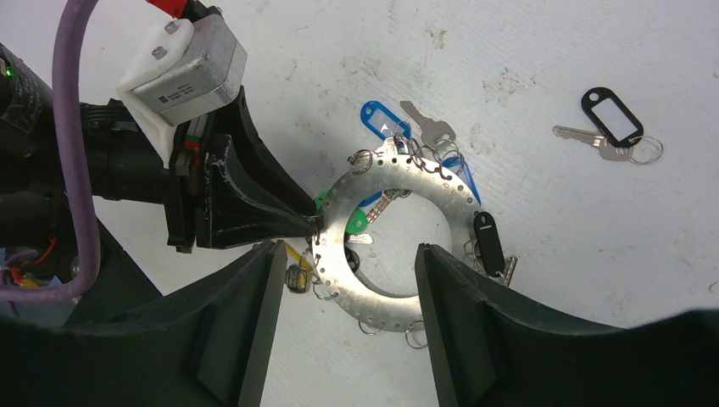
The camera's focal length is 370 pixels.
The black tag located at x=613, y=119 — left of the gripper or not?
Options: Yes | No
No
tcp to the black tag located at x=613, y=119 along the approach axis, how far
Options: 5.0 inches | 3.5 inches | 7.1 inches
5.0 inches
